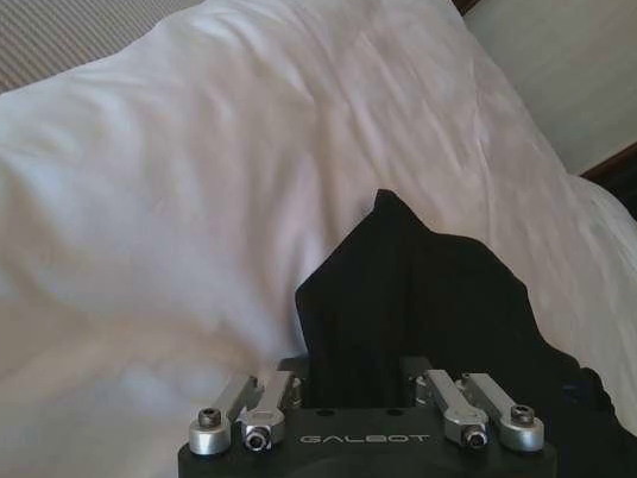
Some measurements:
The vector from the point at (346,61) to the black cloth located at (420,301) has a length of 10.0 inches.
Between the point at (35,43) and the point at (333,196), the nearer to the camera turns out to be the point at (333,196).
The distance from the camera to the point at (490,18) is 121.2 inches.
The black cloth located at (420,301) lies at roughly 11.6 inches from the camera.
The distance between the lens and the point at (272,159) is 10.2 inches.
Depth-wise, of the point at (181,258) and the point at (346,61), the nearer is the point at (181,258).
The actual distance between the point at (272,159) and the point at (181,258) is close to 3.6 inches.
The segment joining the point at (389,277) and the point at (35,43) has a length of 15.0 inches.
